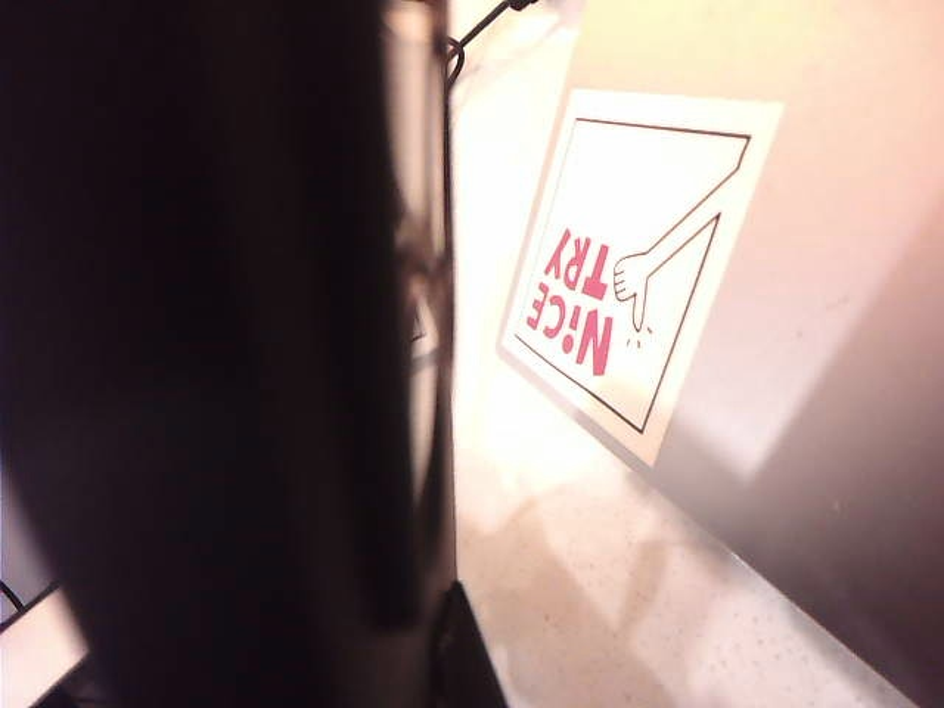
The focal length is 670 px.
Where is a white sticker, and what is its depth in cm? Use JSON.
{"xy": [654, 176], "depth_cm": 18.2}
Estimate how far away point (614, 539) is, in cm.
21.5
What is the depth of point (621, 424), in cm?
18.4
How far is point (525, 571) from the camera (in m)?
0.260
